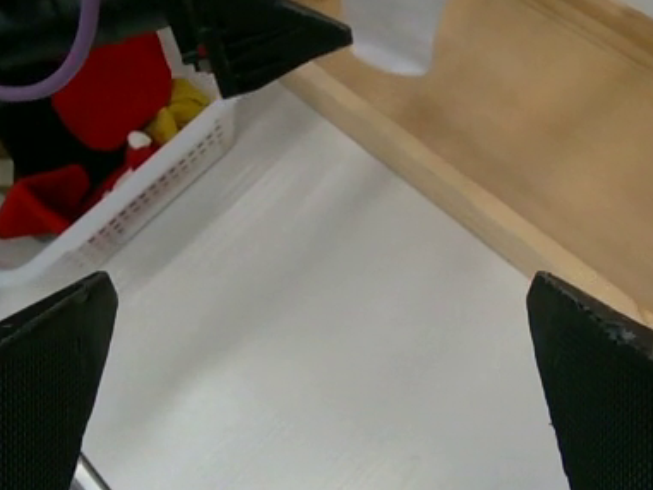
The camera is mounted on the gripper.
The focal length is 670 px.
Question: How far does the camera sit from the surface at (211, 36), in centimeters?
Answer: 35.2 cm

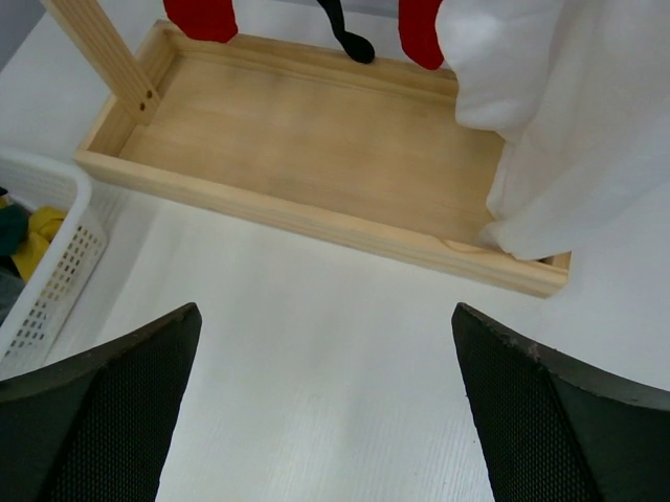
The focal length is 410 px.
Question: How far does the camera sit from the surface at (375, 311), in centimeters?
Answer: 44.1 cm

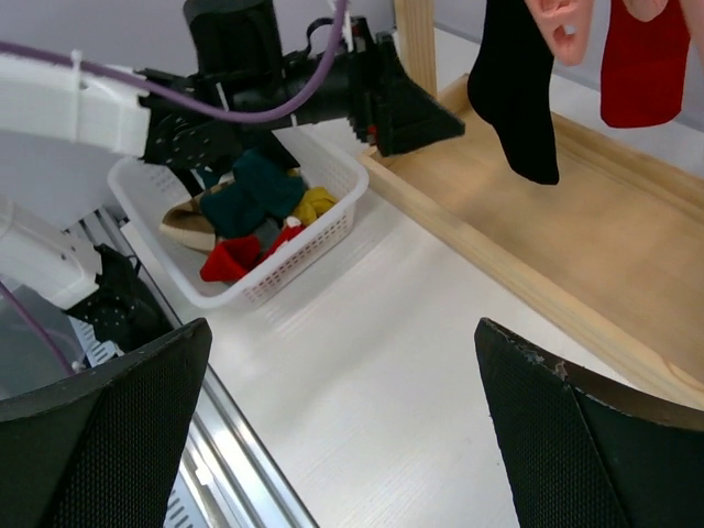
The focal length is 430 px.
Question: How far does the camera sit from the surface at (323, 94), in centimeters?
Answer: 37.9 cm

